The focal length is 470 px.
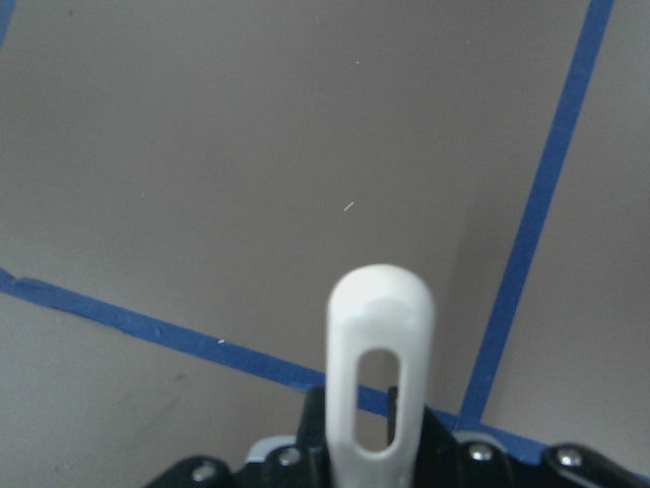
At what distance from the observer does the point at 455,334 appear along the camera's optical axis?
0.198 metres

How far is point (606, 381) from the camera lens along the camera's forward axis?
0.657 ft

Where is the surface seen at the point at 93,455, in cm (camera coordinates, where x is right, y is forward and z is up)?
(-9.6, 19.4, -8.7)

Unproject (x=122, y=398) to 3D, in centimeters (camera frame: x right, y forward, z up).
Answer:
(-8.4, 19.4, -6.3)

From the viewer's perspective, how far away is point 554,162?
0.652 ft

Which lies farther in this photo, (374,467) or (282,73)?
(282,73)

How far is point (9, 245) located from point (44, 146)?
4.3 centimetres

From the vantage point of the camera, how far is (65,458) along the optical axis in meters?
0.193

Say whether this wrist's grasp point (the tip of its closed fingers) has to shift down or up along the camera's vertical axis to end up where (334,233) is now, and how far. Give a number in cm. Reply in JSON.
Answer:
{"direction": "up", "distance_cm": 6.3}

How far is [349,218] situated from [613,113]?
4.76 inches

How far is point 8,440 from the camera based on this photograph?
0.632 ft

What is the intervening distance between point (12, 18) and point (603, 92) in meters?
0.248

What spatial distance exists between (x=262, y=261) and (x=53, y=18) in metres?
0.131

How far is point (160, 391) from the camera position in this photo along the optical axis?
0.194 m

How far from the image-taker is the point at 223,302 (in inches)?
7.67

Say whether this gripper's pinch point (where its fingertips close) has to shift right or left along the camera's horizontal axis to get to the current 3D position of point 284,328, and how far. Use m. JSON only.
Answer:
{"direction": "left", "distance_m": 0.029}

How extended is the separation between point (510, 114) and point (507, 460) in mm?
141

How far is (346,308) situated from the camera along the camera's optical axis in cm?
17.5

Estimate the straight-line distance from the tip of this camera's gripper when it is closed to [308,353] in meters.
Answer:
0.043

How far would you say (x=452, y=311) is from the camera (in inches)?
7.79

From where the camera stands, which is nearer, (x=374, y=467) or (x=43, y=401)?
(x=374, y=467)

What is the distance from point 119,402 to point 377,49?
181 millimetres

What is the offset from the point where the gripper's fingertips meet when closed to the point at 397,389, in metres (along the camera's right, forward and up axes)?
(0.016, 0.027, 0.001)

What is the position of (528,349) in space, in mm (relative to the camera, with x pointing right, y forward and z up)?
(85, 199, -44)
